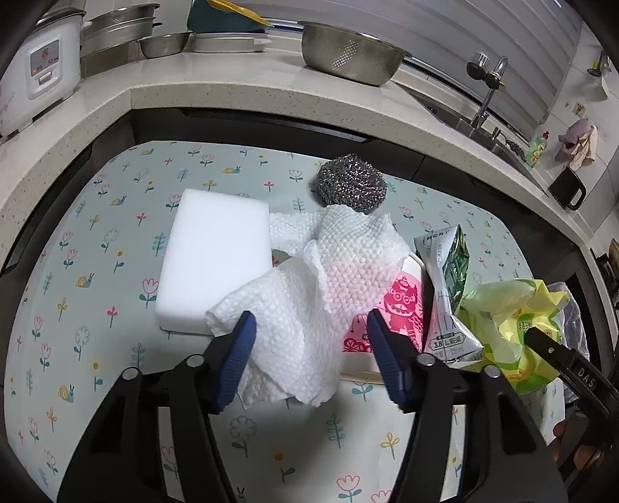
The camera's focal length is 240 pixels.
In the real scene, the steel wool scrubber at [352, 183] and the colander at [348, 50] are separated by 35.6 cm, point to point.
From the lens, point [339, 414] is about 12.3 cm away.
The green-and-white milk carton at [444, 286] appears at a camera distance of 13.5 cm.
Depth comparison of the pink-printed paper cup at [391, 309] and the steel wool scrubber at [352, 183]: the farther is the steel wool scrubber.
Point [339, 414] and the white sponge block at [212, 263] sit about 12.3 cm from each other.
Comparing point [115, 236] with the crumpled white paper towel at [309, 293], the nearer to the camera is the crumpled white paper towel at [309, 293].
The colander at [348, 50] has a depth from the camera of 34.1 cm.
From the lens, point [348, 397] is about 13.1 cm away.
